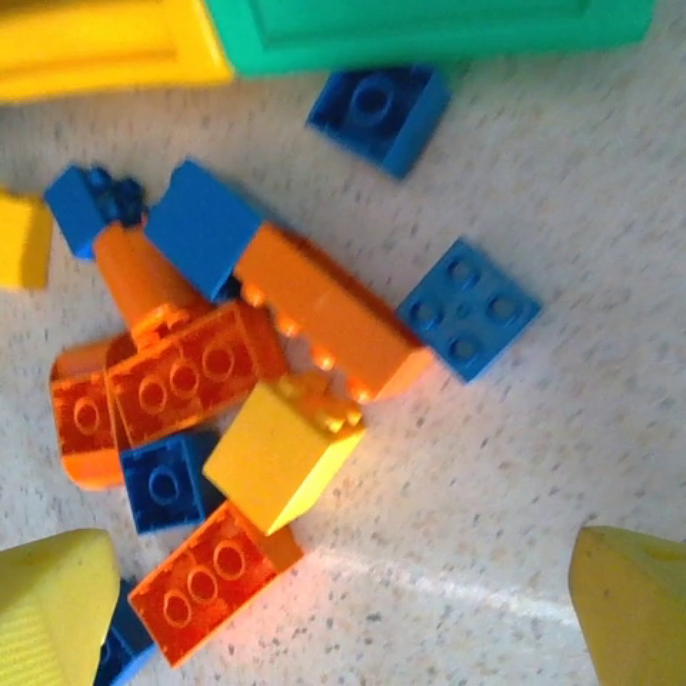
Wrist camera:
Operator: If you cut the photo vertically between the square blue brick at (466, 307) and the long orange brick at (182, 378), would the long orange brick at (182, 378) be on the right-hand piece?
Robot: No.
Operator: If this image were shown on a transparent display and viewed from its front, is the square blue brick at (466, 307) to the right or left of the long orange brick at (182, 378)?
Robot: Right.
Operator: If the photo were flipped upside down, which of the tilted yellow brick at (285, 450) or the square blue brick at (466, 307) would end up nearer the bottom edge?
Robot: The square blue brick.
